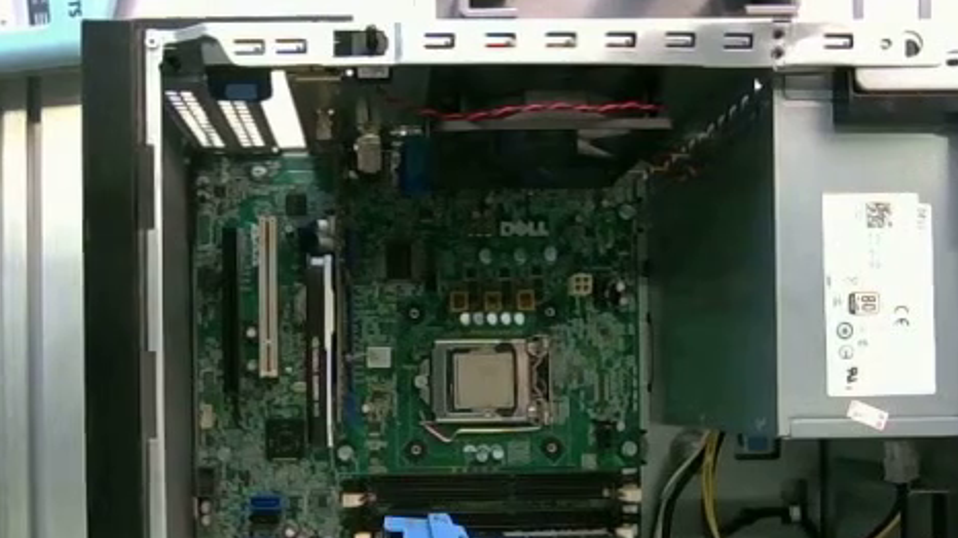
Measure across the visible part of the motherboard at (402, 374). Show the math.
Real span ~ 24.2 cm
Edge pixels: (196, 374), (638, 374)
Span in pixels = 638 - 196 = 442 px
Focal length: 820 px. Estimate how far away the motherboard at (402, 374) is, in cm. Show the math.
Distance from the camera = focal length * real span / span in pixels = 820 * 24.2 / 442 = 44.9 cm
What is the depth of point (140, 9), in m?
0.459
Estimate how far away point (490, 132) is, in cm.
31.2
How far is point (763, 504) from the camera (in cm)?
45.9
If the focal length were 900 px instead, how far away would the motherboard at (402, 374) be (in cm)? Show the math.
Distance from the camera = focal length * real span / span in pixels = 900 * 24.2 / 442 = 49.3 cm
